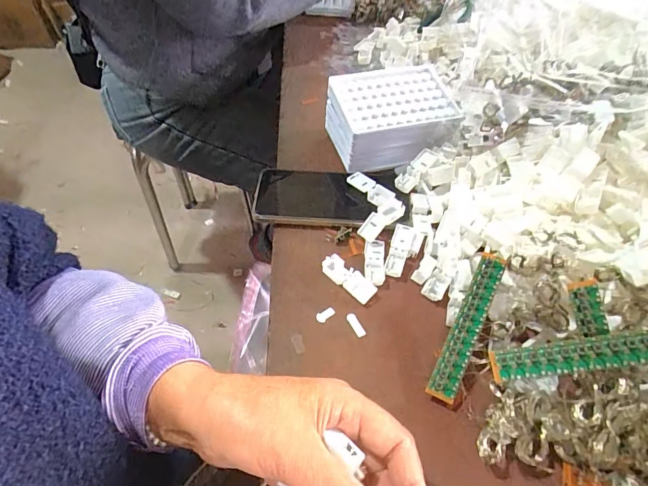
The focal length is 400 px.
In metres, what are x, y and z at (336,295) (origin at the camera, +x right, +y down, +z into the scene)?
(0.012, 0.050, 0.368)

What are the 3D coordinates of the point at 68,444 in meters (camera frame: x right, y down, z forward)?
(-0.132, 0.104, 0.201)

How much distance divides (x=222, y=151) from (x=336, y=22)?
1.056 feet

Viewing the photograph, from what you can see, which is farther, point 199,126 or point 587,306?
point 199,126

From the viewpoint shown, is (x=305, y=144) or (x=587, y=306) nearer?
(x=587, y=306)

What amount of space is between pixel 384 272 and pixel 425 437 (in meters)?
0.149

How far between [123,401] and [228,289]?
3.434ft

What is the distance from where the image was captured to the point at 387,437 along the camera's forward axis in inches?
8.65

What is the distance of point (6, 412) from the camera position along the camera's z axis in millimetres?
184

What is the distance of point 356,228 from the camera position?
0.413m

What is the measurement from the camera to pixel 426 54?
636 millimetres

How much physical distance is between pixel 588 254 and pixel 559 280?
0.038 meters

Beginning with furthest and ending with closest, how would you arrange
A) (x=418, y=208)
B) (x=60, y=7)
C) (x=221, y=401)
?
(x=60, y=7) > (x=418, y=208) > (x=221, y=401)

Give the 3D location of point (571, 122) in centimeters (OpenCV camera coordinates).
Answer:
(24.3, -11.7, 39.1)

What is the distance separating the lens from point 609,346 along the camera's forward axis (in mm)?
263

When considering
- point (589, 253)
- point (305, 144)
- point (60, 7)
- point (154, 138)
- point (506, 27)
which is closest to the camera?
point (589, 253)

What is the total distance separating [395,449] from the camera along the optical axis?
0.219 m

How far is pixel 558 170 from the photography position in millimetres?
373

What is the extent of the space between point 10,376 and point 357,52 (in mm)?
618

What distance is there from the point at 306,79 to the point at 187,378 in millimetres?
491

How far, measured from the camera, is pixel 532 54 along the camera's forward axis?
0.610 metres

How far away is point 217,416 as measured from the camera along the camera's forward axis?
8.38 inches

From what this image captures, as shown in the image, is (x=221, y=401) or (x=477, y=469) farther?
(x=477, y=469)
